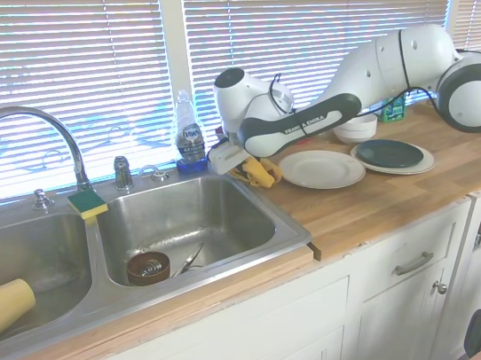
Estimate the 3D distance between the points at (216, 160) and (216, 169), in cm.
3.1
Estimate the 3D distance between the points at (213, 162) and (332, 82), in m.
0.372
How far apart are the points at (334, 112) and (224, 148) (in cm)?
32.3
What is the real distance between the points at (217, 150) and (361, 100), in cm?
37.7
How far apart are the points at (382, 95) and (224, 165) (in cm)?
42.9
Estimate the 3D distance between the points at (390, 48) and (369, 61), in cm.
3.9
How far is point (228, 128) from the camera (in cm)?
82.4
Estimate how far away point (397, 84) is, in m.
0.600
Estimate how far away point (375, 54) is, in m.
0.609
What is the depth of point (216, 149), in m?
0.863
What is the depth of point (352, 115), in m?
0.644
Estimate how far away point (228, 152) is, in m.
0.877
